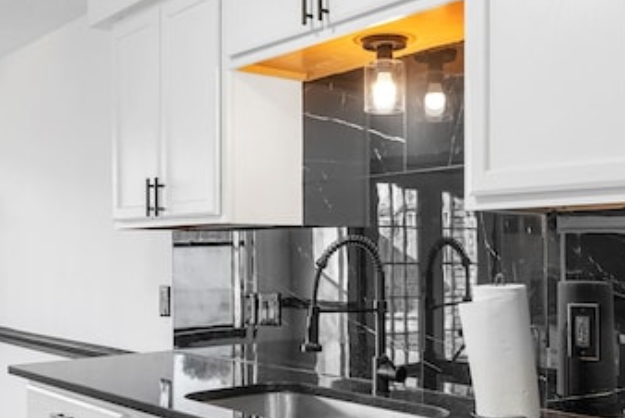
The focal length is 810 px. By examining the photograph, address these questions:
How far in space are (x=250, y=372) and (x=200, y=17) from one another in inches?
45.1

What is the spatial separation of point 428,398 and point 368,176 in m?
0.72

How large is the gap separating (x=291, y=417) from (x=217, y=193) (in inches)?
28.8

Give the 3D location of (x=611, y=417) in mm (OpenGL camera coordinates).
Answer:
(674, -468, -1775)

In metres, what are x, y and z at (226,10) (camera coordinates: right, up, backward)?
(-0.26, 0.59, -2.50)

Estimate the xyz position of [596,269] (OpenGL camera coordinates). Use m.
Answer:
(0.65, -0.14, -1.83)

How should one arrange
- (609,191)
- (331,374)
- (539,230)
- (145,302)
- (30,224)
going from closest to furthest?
(609,191)
(539,230)
(331,374)
(145,302)
(30,224)

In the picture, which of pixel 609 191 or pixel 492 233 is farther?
pixel 492 233

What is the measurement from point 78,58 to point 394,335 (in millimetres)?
2585

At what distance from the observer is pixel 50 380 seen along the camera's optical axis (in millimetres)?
2548

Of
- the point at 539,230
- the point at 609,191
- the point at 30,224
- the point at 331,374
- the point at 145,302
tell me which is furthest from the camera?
the point at 30,224

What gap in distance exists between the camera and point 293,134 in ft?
8.80

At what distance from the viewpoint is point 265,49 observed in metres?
2.34

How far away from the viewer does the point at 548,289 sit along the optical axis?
1.92 meters

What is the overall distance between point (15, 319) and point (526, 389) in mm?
3782

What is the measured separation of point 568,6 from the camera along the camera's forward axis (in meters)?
1.55

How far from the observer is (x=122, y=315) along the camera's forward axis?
3803mm

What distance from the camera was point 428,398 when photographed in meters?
2.12

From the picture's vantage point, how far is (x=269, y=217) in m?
2.62

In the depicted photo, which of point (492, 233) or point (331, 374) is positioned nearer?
point (492, 233)

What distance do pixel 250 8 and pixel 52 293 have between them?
2563mm

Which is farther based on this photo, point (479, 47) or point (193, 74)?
point (193, 74)

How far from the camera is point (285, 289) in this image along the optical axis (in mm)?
2789
